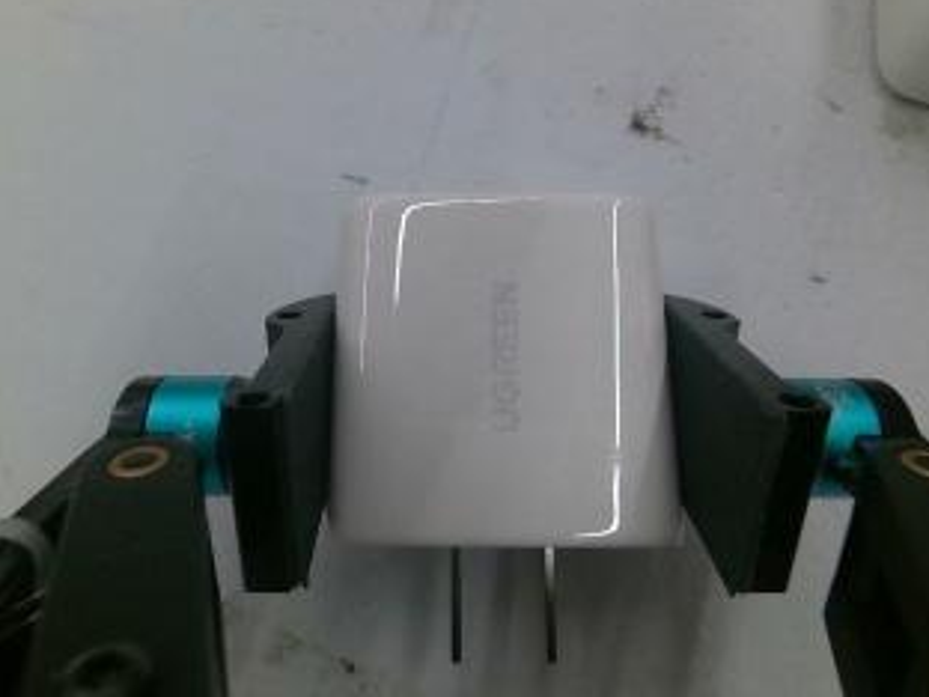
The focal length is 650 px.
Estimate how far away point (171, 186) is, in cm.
12.7
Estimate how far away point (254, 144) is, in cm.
12.9
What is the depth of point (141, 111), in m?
0.133
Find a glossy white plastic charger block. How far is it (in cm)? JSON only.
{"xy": [504, 421], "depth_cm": 7.3}
